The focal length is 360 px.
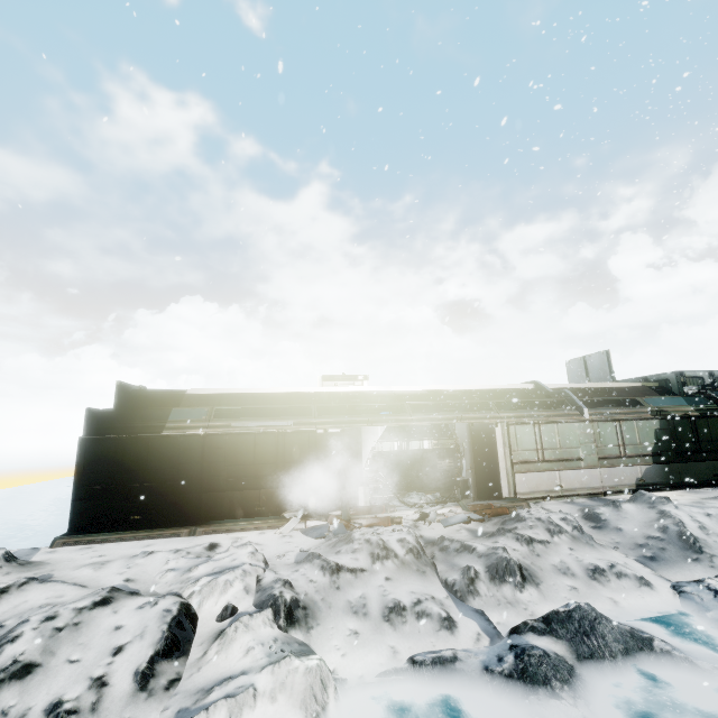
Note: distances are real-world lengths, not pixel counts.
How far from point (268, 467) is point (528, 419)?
392 inches

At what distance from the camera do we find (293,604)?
6.39 m

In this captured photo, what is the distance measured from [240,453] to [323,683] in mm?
7575

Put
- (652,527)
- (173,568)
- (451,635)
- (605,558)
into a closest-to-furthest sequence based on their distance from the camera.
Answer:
(451,635), (173,568), (605,558), (652,527)

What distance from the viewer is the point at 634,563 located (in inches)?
351

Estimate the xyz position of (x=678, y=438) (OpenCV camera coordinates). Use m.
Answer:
(13.07, 3.24, 14.70)

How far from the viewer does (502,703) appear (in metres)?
5.06

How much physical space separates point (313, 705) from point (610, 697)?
425cm

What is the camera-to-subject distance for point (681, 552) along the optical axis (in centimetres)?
900

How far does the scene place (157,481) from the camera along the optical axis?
1109 cm

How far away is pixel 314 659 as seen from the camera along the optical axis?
16.9 ft

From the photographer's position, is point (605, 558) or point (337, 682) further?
point (605, 558)

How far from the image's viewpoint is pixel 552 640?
599 centimetres

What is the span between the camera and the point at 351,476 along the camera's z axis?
11.9 metres

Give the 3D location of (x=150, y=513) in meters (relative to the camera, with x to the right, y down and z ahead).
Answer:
(-6.31, 4.68, 10.89)

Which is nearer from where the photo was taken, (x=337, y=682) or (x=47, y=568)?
(x=337, y=682)

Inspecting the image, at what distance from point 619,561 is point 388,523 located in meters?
5.76

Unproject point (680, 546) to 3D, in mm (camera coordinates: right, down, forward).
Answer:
(8191, 4789, 9148)

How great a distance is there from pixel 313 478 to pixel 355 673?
6537 mm

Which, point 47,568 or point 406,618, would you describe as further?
point 47,568

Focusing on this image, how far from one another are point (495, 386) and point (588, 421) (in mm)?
4098

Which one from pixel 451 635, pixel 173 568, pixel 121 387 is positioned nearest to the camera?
pixel 451 635

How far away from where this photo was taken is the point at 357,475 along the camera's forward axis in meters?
11.9
